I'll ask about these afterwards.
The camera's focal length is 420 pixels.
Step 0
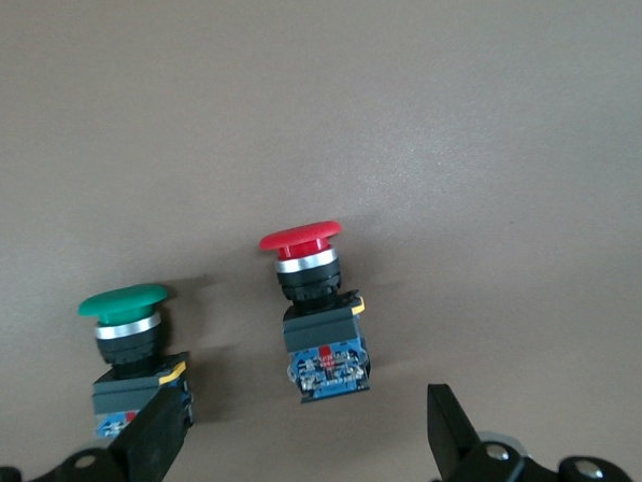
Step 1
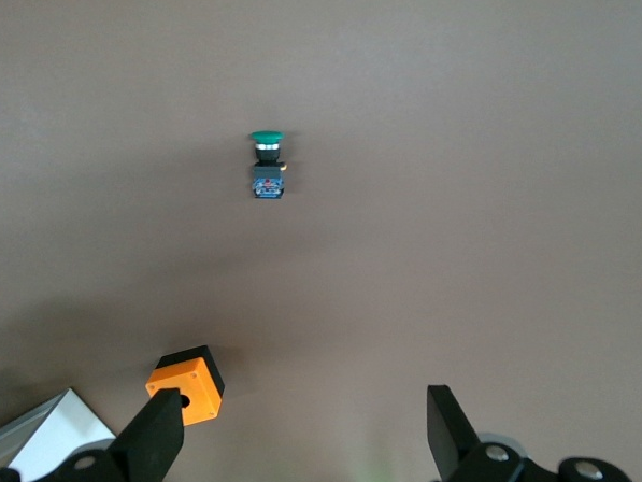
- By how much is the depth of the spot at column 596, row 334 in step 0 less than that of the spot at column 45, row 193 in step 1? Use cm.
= 31.9
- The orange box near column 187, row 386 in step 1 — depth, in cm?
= 55.0
